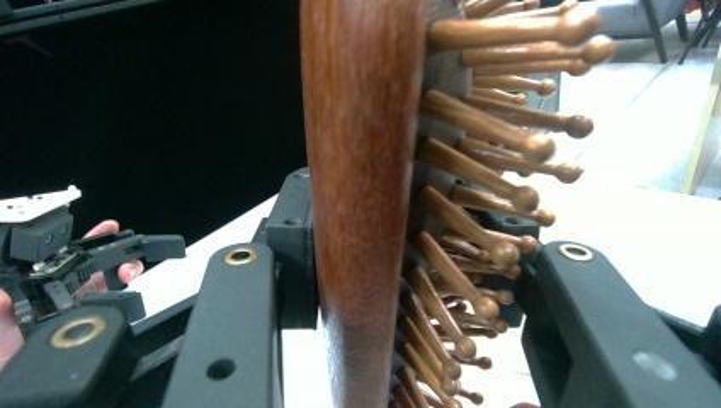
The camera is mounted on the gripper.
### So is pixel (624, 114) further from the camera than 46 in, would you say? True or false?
true

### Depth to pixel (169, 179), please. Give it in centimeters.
112.5

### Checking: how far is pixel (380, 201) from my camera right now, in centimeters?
6.0

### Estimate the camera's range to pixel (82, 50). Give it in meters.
0.898

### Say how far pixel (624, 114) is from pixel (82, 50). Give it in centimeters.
249.7

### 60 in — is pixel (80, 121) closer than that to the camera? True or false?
true

